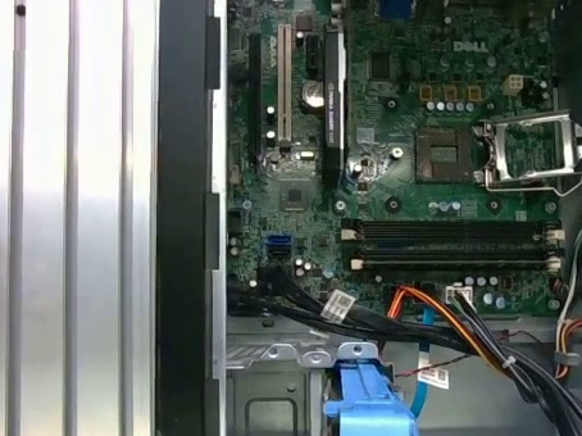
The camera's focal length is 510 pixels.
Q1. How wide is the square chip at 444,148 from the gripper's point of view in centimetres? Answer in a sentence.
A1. The square chip at 444,148 is roughly 4.1 cm across.

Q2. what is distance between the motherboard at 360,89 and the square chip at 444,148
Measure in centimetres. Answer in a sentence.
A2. The motherboard at 360,89 and the square chip at 444,148 are 7.6 cm apart.

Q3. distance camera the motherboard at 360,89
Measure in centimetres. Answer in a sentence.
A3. The motherboard at 360,89 has a depth from the camera of 37.6 cm.

